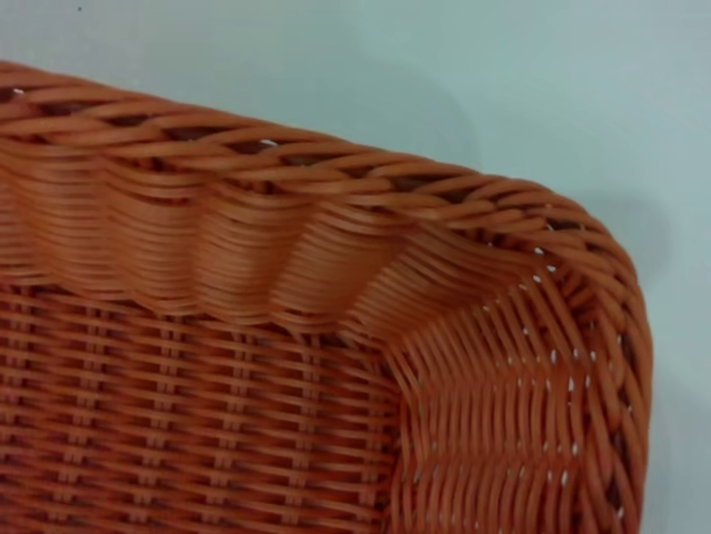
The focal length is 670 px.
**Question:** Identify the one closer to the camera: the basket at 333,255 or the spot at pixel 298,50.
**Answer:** The basket at 333,255

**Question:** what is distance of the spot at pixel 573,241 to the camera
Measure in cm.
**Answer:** 16.6 cm

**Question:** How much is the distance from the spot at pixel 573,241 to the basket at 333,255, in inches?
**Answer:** 2.5 in

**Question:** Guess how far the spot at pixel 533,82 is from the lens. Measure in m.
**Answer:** 0.275 m

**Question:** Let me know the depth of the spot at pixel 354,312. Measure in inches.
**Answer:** 8.6 in

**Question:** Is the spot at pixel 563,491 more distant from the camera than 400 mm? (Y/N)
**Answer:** N

